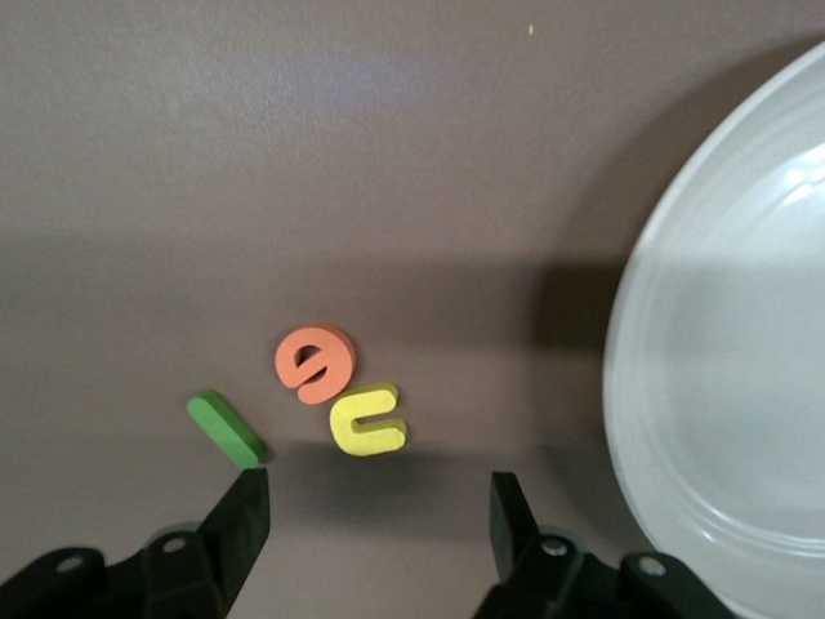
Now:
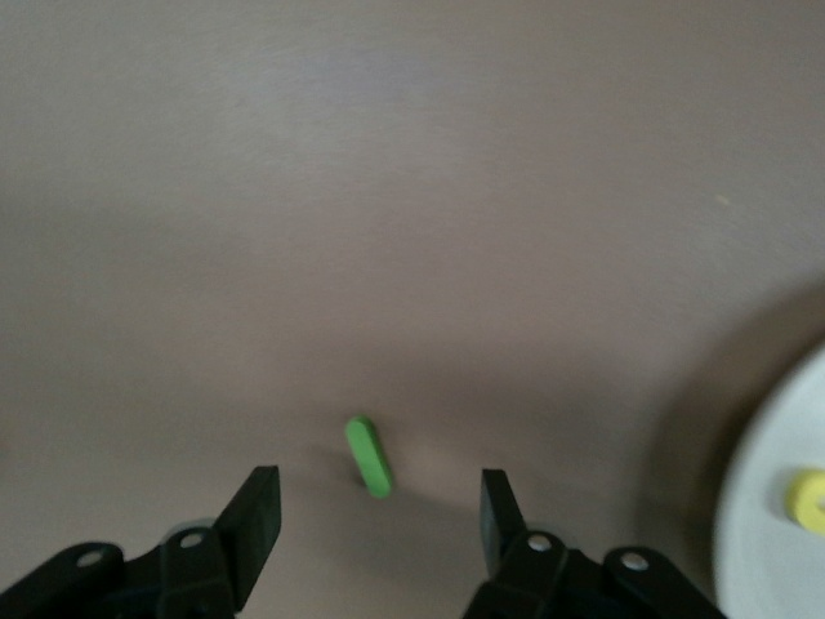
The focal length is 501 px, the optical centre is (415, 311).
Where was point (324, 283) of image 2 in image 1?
[114, 259]
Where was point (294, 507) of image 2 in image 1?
[173, 504]
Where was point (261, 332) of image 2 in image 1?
[68, 331]
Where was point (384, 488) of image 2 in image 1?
[250, 462]
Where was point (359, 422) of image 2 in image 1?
[199, 400]
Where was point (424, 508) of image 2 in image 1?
[306, 472]
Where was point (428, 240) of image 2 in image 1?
[208, 179]
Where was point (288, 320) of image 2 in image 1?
[92, 311]
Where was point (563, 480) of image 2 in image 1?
[443, 405]
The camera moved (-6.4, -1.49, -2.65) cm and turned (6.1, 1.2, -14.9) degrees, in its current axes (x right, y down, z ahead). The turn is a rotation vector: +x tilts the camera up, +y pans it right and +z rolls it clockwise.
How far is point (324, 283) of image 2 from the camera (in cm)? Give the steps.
In image 1: (114, 259)
Lens distortion: small
Corrected for the turn = (114, 259) rotated by (-6.1, -1.2, 14.9) degrees = (121, 235)
Shift in x = 121 − 324 = -203 px
Pixels from centre = 121 − 415 = -294 px
Depth = (focal length × move right − pixels from centre × move ahead) / shift = (501 × (-6.4) − (-294) × (-2.65)) / (-203) = (-3206.4 − 779.1) / (-203) = -3985.5 / (-203) = 19.6 cm
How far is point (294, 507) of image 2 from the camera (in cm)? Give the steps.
In image 1: (173, 504)
Lens distortion: small
Corrected for the turn = (173, 504) rotated by (-6.1, -1.2, 14.9) degrees = (99, 495)
Shift in x = 99 − 294 = -195 px
Pixels from centre = 99 − 415 = -316 px
Depth = (focal length × move right − pixels from centre × move ahead) / shift = (501 × (-6.4) − (-316) × (-2.65)) / (-195) = (-3206.4 − 837.4) / (-195) = -4043.8 / (-195) = 20.7 cm
